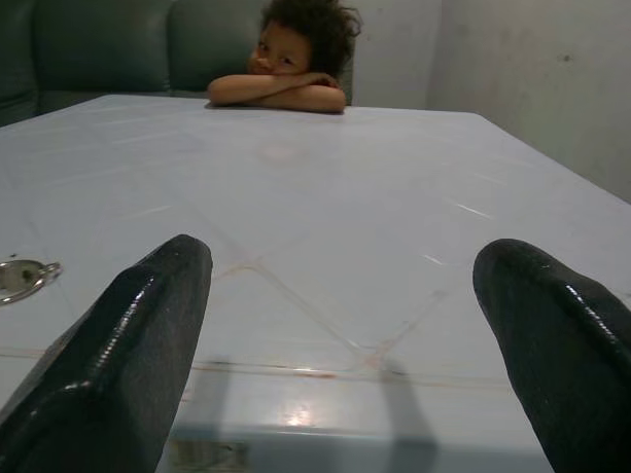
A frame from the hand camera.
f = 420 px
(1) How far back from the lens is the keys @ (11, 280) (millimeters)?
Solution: About 247 mm
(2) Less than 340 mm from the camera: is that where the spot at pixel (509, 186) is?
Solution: No
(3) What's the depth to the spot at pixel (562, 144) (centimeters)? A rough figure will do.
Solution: About 89 cm
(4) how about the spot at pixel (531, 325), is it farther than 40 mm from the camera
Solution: Yes
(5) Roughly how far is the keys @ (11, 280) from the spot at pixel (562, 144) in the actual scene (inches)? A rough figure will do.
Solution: About 39 in
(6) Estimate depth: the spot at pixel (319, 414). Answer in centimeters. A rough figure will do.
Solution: About 18 cm
